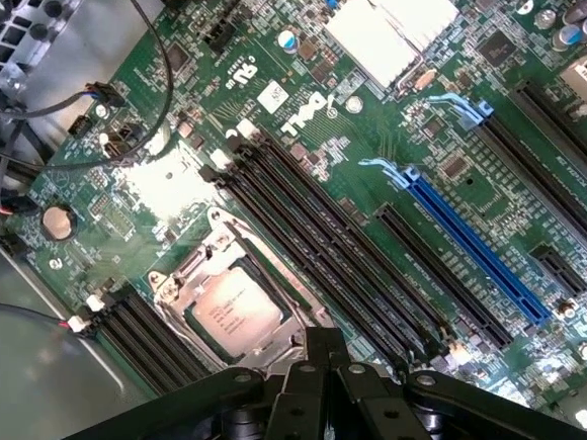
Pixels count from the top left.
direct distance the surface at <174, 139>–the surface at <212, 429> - 0.165 m
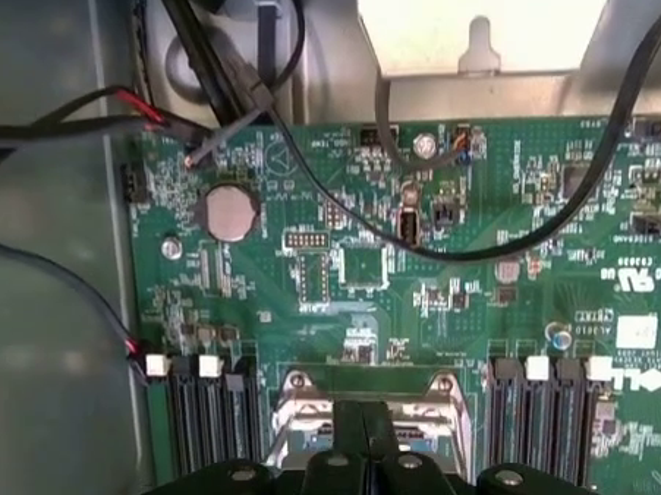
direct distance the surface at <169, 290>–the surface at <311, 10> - 0.117 m
